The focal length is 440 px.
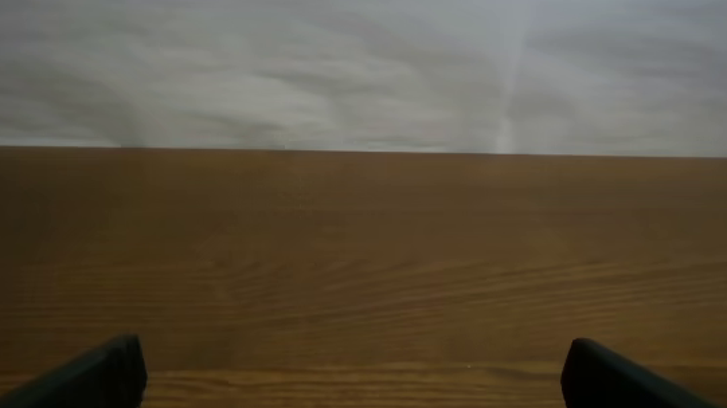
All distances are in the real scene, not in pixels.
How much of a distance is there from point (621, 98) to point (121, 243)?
0.68 m

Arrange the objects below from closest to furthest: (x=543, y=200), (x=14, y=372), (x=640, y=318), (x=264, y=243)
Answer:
(x=14, y=372)
(x=640, y=318)
(x=264, y=243)
(x=543, y=200)

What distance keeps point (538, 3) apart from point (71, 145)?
673 mm

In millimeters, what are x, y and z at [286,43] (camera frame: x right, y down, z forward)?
(-101, -212, 571)

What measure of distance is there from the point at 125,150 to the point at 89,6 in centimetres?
19.0

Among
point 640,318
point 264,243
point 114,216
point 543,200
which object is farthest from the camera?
point 543,200

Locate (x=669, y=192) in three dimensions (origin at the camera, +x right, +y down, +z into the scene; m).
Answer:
(0.403, -0.015, 0.584)

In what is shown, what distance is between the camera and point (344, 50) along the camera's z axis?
0.58 metres

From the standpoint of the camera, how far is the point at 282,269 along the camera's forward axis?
40.0 centimetres

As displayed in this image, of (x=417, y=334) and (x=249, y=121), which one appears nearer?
(x=417, y=334)

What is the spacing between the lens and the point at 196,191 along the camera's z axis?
51.9 cm

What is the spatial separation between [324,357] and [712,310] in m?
0.34

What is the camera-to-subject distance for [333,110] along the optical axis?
62.1 centimetres

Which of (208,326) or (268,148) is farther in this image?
(268,148)

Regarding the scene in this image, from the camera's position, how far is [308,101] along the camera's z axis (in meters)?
0.61

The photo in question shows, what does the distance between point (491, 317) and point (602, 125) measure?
44.8cm

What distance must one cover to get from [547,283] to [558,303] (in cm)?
2.7

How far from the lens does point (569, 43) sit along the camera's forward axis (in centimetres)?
60.0

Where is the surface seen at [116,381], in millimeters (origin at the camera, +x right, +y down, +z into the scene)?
(-51, 37, 88)

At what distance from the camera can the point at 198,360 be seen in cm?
30.5

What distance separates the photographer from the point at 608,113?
0.65 metres

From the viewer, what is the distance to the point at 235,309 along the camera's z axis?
0.35 meters

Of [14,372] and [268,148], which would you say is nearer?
[14,372]
